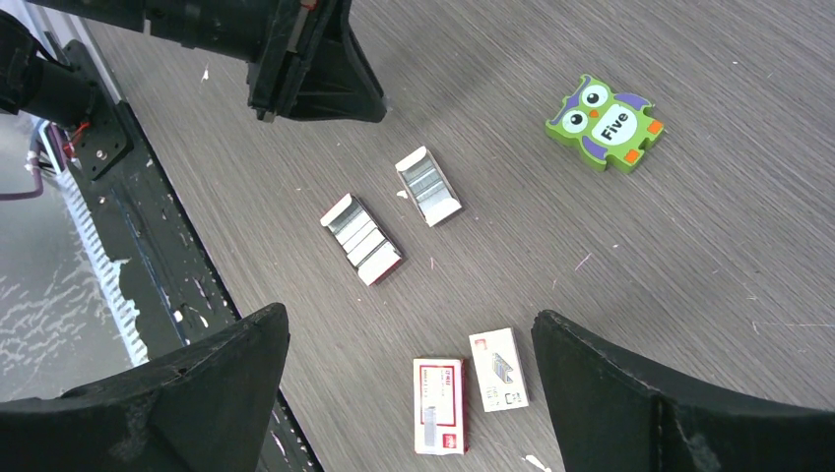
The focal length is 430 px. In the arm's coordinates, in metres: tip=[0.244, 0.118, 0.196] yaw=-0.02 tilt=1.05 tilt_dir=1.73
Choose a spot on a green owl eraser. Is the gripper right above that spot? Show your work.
Green owl eraser: at (604, 123)
Going straight down, the gripper lands at: (478, 299)
Offset right in the picture ≈ 0.096 m
Offset up in the picture ≈ 0.124 m
Picture right, in the arm's axes = (cos(yaw), sin(yaw)) = (cos(-0.02), sin(-0.02)) = (1.000, -0.020)
Picture up, in the arm's axes = (-sin(yaw), cos(yaw)) = (0.020, 1.000)
Move = offset right * picture right + offset up * picture up = 0.096 * (1.000, -0.020) + 0.124 * (0.020, 1.000) = (0.098, 0.122) m
New position = tip + move = (0.244, 0.118) + (0.098, 0.122) = (0.342, 0.240) m
Length of the move = sqrt(0.098^2 + 0.122^2) = 0.156 m
Lined up (within 0.02 m)? 0.156 >= 0.02, so no
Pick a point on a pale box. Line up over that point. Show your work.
Pale box: at (499, 376)
Going straight down, the gripper lands at: (478, 299)
Offset right in the picture ≈ 0.016 m
Offset up in the picture ≈ -0.055 m
Picture right, in the arm's axes = (cos(yaw), sin(yaw)) = (cos(-0.02), sin(-0.02)) = (1.000, -0.020)
Picture up, in the arm's axes = (-sin(yaw), cos(yaw)) = (0.020, 1.000)
Move = offset right * picture right + offset up * picture up = 0.016 * (1.000, -0.020) + (-0.055) * (0.020, 1.000) = (0.015, -0.055) m
New position = tip + move = (0.244, 0.118) + (0.015, -0.055) = (0.259, 0.063) m
Length of the move = sqrt(0.015^2 + (-0.055)^2) = 0.057 m
Lined up before the move (within 0.02 m)? 0.057 >= 0.02, so no
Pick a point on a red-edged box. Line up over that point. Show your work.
Red-edged box: at (439, 373)
Going straight down, the gripper lands at: (478, 299)
Offset right in the picture ≈ -0.028 m
Offset up in the picture ≈ -0.056 m
Picture right, in the arm's axes = (cos(yaw), sin(yaw)) = (cos(-0.02), sin(-0.02)) = (1.000, -0.020)
Picture up, in the arm's axes = (-sin(yaw), cos(yaw)) = (0.020, 1.000)
Move = offset right * picture right + offset up * picture up = -0.028 * (1.000, -0.020) + (-0.056) * (0.020, 1.000) = (-0.029, -0.055) m
New position = tip + move = (0.244, 0.118) + (-0.029, -0.055) = (0.215, 0.063) m
Length of the move = sqrt((-0.029)^2 + (-0.055)^2) = 0.062 m
Lined up before the move (within 0.02 m)? 0.062 >= 0.02, so no
